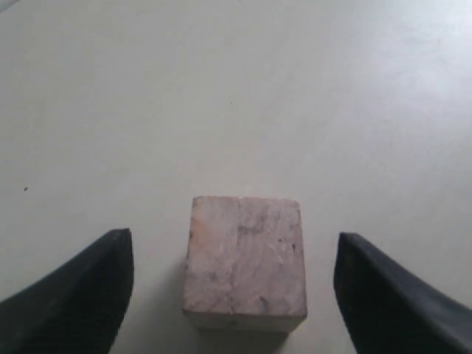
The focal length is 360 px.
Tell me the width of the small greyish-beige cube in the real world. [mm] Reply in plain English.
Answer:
The small greyish-beige cube: about 38 mm.
